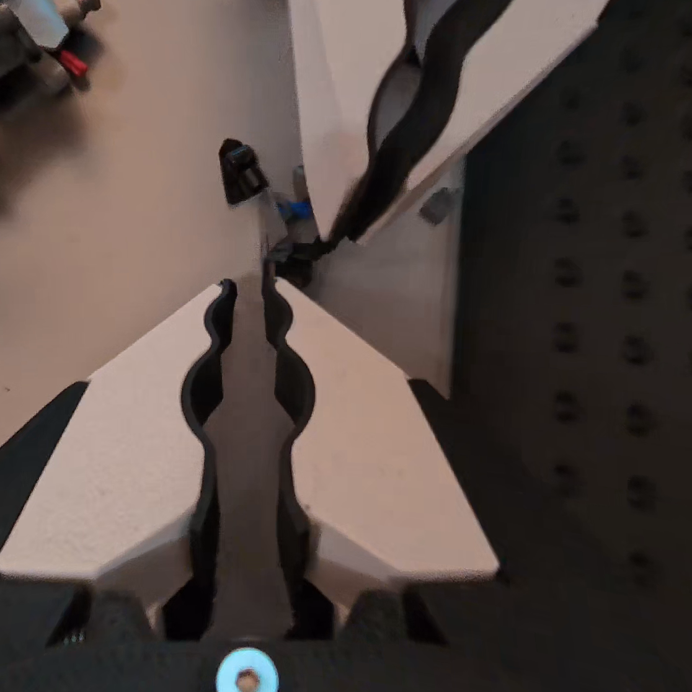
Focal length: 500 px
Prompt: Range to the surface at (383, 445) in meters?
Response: Approx. 0.08 m.

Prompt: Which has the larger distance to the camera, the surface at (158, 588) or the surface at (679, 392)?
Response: The surface at (679, 392).

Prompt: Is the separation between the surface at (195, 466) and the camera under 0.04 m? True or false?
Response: False.

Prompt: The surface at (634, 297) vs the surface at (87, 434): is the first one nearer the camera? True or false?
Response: False.

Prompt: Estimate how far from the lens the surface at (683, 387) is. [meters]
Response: Approx. 0.18 m.

